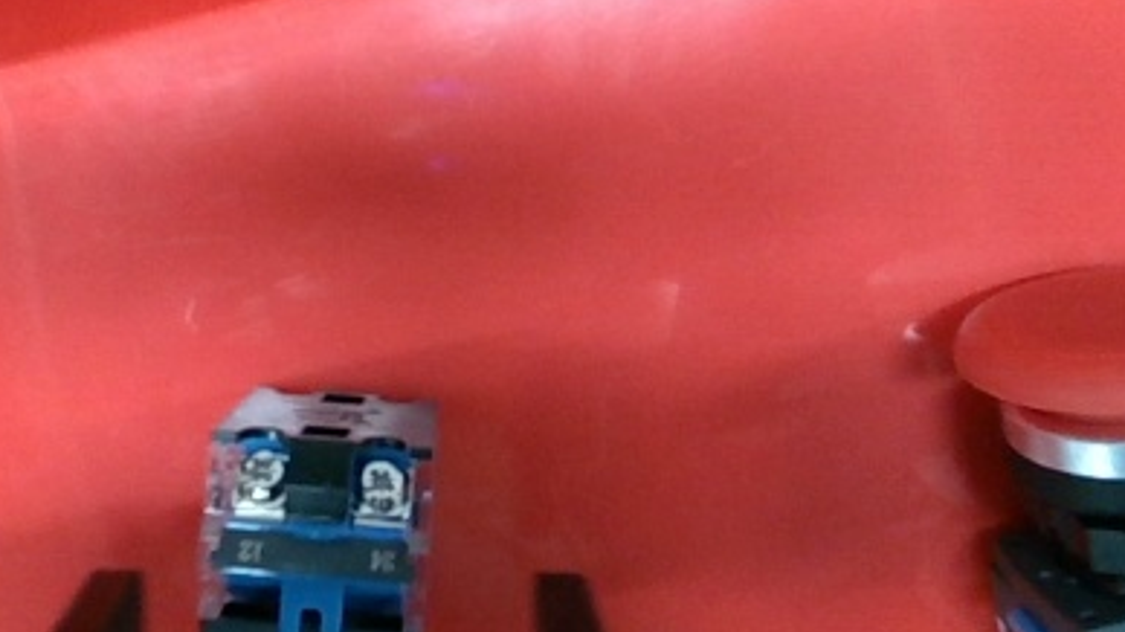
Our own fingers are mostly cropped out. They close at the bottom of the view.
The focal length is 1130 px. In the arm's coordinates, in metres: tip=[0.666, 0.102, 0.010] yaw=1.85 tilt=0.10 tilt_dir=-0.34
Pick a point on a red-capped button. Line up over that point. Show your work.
Red-capped button: at (1097, 343)
Where the gripper would land: (335, 628)
Error right in the picture ≈ 0.107 m
Error up in the picture ≈ 0.042 m
Picture right, in the arm's axes = (cos(yaw), sin(yaw)) = (cos(1.85), sin(1.85)) = (-0.276, 0.961)
Picture up, in the arm's axes = (-sin(yaw), cos(yaw)) = (-0.961, -0.276)
Move = error right · picture right + error up · picture up = 0.107 · (-0.276, 0.961) + 0.042 · (-0.961, -0.276) = (-0.070, 0.091) m
Goal = tip + move = (0.666, 0.102) + (-0.070, 0.091) = (0.596, 0.193) m
Distance to move = √((-0.070)² + 0.091²) = 0.115 m
Lined up already (within 0.02 m)? 0.115 ≥ 0.02, so no
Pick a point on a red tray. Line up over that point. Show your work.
Red tray: at (581, 68)
Where the gripper would land: (335, 628)
Error right in the picture ≈ 0.036 m
Error up in the picture ≈ 0.080 m
Picture right, in the arm's axes = (cos(yaw), sin(yaw)) = (cos(1.85), sin(1.85)) = (-0.276, 0.961)
Picture up, in the arm's axes = (-sin(yaw), cos(yaw)) = (-0.961, -0.276)
Move = error right · picture right + error up · picture up = 0.036 · (-0.276, 0.961) + 0.080 · (-0.961, -0.276) = (-0.087, 0.013) m
Goal = tip + move = (0.666, 0.102) + (-0.087, 0.013) = (0.579, 0.115) m
Distance to move = √((-0.087)² + 0.013²) = 0.088 m
Lined up already (within 0.02 m)? 0.088 ≥ 0.02, so no
